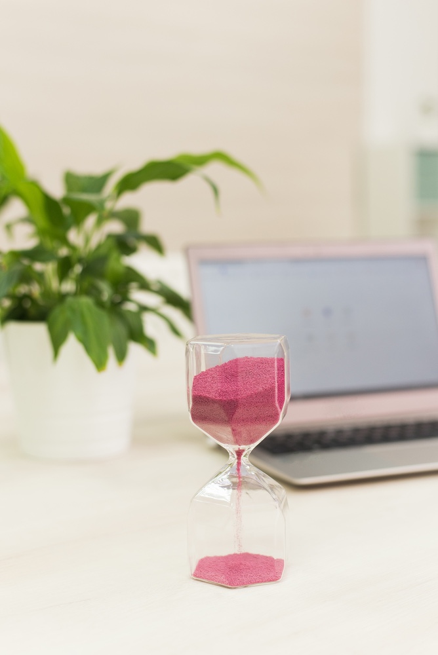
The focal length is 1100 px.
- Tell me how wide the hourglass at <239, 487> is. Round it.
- Around 6 cm across.
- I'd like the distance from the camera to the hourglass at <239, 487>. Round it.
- About 61 cm.
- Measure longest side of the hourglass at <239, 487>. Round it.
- 14 cm end to end.
